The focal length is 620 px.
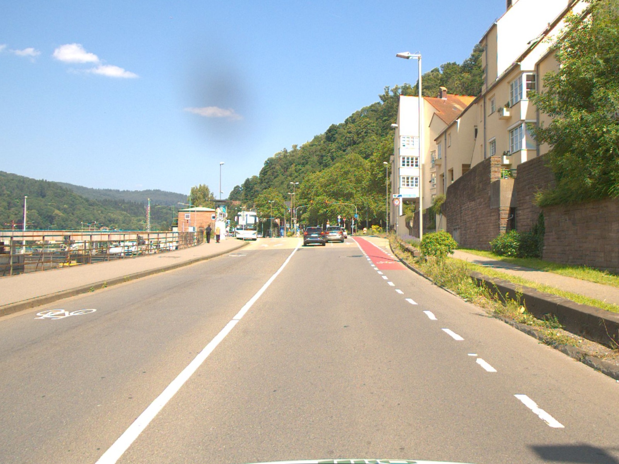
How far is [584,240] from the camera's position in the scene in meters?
18.4

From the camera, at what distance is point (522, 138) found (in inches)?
1377

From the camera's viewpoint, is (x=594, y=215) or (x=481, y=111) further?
(x=481, y=111)

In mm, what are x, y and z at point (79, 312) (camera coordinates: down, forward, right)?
(1455, 12069, -4377)

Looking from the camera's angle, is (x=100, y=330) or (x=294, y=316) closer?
(x=100, y=330)

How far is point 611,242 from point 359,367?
12.5 metres

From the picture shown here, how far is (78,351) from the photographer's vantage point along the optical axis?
8.12m

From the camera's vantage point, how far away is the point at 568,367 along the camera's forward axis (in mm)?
7184

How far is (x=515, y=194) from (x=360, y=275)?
1094 cm

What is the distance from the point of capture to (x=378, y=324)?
401 inches

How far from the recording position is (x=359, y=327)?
9767mm

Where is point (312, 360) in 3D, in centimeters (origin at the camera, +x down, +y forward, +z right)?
(145, 735, 4)

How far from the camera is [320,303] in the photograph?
13.1m

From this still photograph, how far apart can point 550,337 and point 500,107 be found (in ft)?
107

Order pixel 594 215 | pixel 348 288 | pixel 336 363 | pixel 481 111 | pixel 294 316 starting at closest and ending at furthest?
pixel 336 363
pixel 294 316
pixel 348 288
pixel 594 215
pixel 481 111

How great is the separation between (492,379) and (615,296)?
20.7 ft

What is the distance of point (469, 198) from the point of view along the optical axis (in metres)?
34.0

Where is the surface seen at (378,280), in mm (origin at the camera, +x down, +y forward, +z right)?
(1360, 18330, 2044)

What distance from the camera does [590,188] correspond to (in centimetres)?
1739

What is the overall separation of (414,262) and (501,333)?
15068 millimetres

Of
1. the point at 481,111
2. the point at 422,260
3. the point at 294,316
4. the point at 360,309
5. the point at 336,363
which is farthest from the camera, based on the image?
the point at 481,111

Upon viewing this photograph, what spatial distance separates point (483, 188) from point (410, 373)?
24.9m

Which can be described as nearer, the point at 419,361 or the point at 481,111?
the point at 419,361
